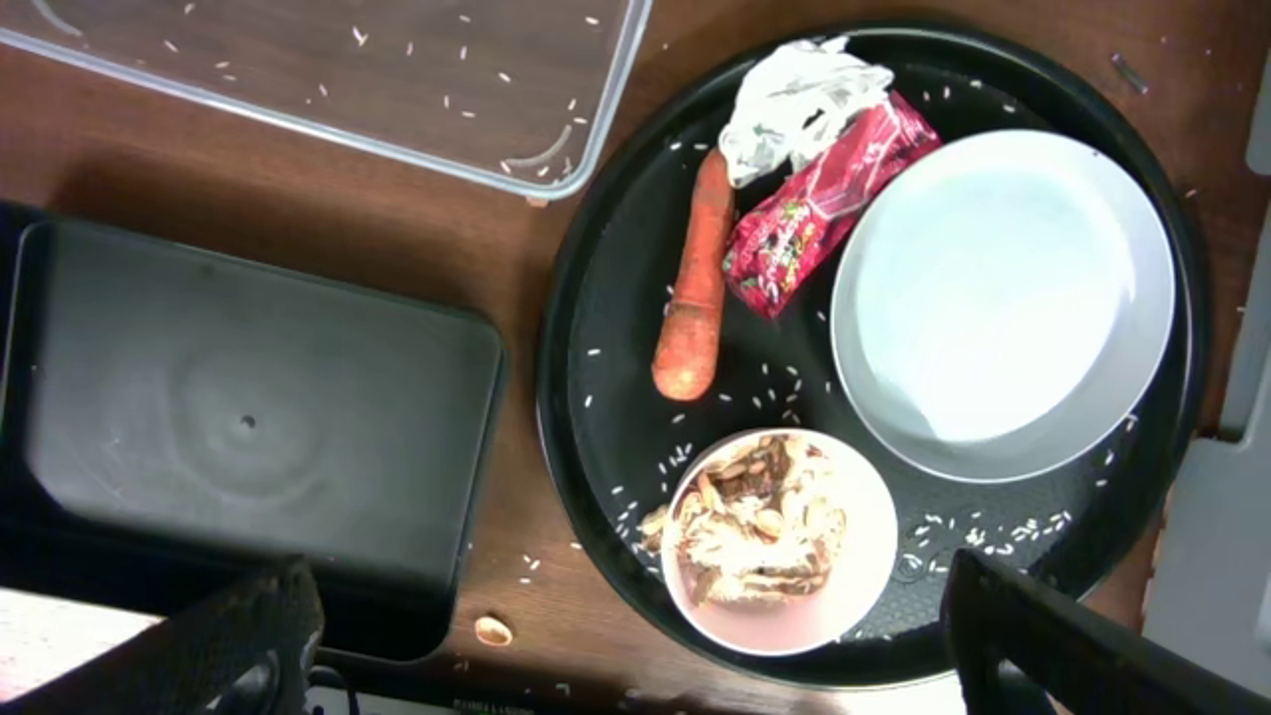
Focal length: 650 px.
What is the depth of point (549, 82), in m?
0.333
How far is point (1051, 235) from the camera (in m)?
0.353
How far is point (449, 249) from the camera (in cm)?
34.2
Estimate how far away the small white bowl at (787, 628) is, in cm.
33.6
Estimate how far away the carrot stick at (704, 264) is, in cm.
32.6
